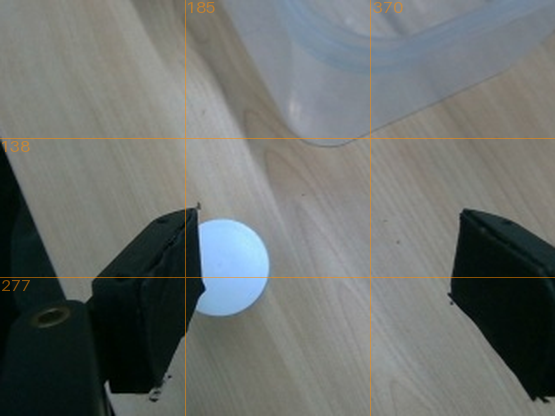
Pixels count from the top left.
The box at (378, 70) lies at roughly 13.7 centimeters from the camera.
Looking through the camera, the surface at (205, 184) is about 22.1 centimeters away.
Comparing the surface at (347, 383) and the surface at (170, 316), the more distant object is the surface at (347, 383).
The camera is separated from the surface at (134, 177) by 22.1 centimeters.
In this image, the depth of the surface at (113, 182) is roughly 22.0 centimeters.
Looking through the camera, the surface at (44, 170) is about 22.1 centimeters away.
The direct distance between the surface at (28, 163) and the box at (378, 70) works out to 20.1 centimeters.
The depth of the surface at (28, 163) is 22.2 centimeters.
